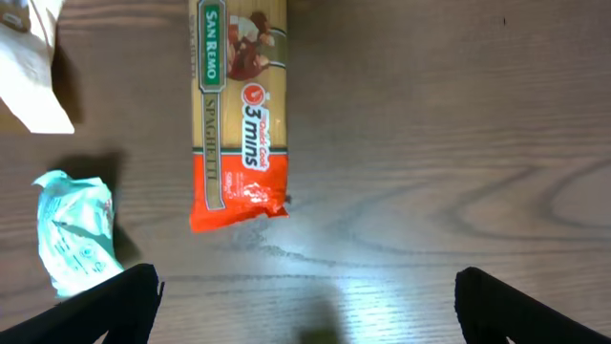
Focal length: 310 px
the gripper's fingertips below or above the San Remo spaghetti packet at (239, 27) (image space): below
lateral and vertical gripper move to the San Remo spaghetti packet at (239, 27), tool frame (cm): 6 left, 7 up
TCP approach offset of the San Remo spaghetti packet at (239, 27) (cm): 22
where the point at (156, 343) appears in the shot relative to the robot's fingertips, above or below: below
